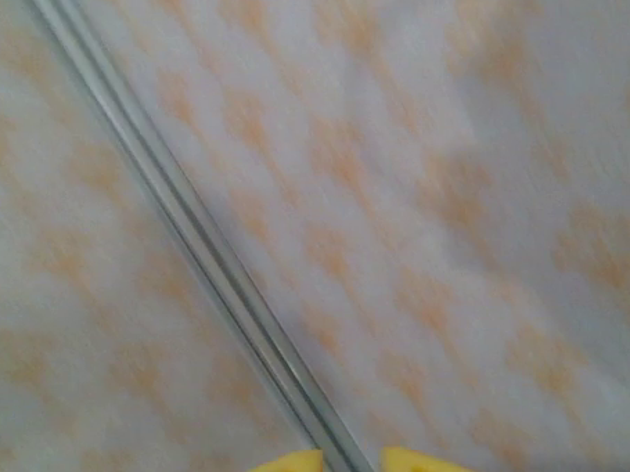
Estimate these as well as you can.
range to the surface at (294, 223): 45.7 centimetres.
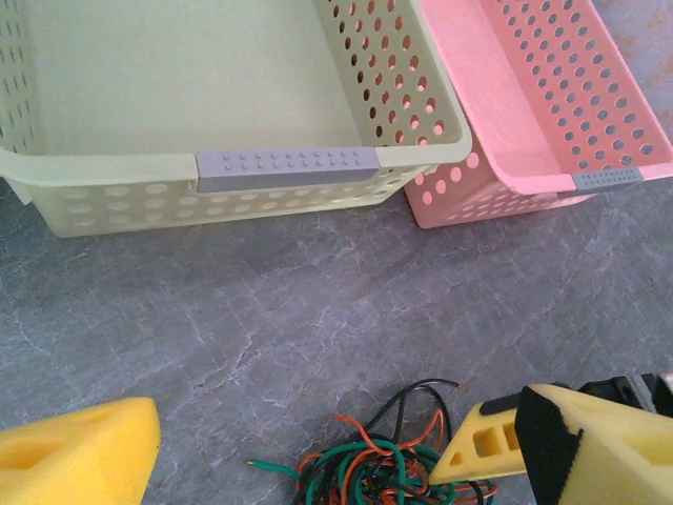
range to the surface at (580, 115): 37.3 centimetres.
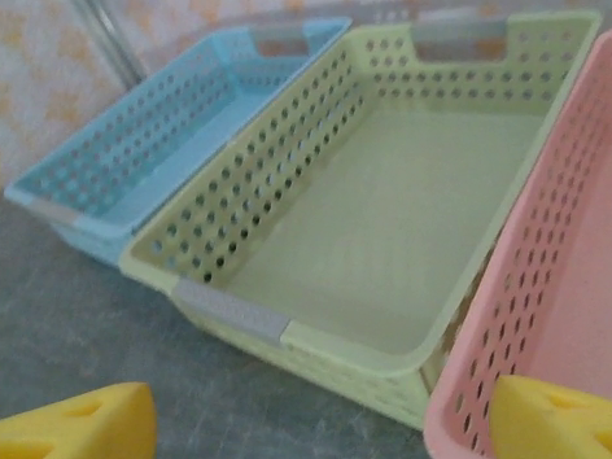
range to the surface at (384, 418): 26.9 centimetres.
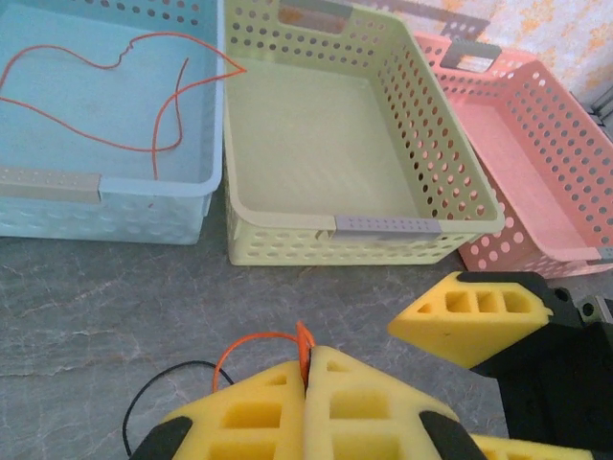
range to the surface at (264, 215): 22.5 centimetres.
